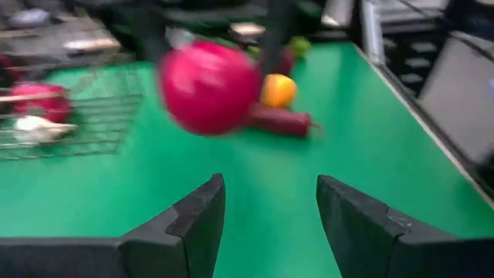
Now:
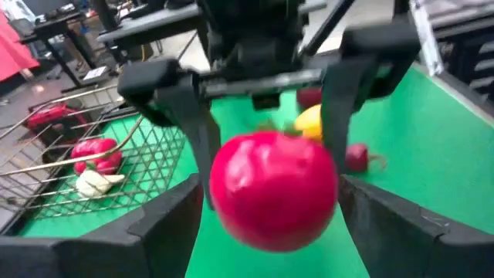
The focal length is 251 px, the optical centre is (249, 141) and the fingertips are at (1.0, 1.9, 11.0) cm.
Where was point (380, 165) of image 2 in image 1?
[319, 134]
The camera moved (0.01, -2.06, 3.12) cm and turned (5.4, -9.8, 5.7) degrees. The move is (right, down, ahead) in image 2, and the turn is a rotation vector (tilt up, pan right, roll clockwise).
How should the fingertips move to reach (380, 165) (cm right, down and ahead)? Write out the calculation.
Match in image 1: (319, 134)
Lens distortion: small
Corrected for the turn = (319, 134) rotated by (-5.4, 9.8, -5.7) degrees = (368, 148)
Shift in y = 148 - 165 = -17 px
Pixels from centre = 148 - 141 = 7 px
Depth = (focal length · move down - pixels from centre · move ahead) / shift = (251 · (-2.06) - 7 · 3.12) / (-17) = (-517.06 - 21.84) / (-17) = -538.9 / (-17) = 31.7 cm
Right of the camera ≈ 16.8 cm
Down from the camera ≈ 3.1 cm
From the fingertips = (right, down, depth) - fingertips = (16.8, 3.1, 31.7) - (1.0, 1.9, 11.0) = (15.8, 1.2, 20.7) cm
Between the fingers? no
